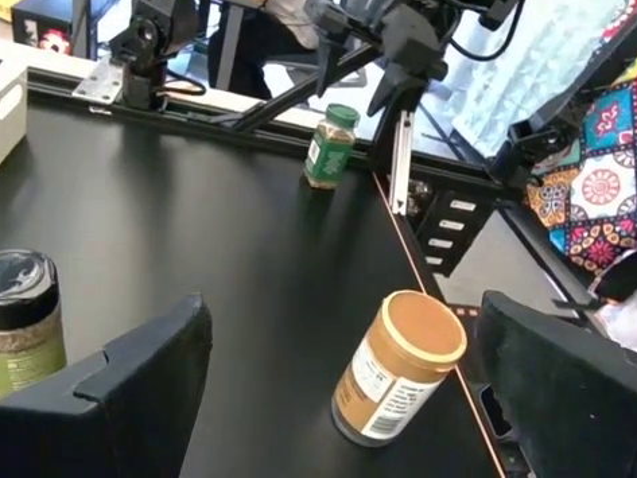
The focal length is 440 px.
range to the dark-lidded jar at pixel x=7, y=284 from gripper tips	0.198 m
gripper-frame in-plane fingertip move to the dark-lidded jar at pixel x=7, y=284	left: 0.163 m, down: 0.042 m
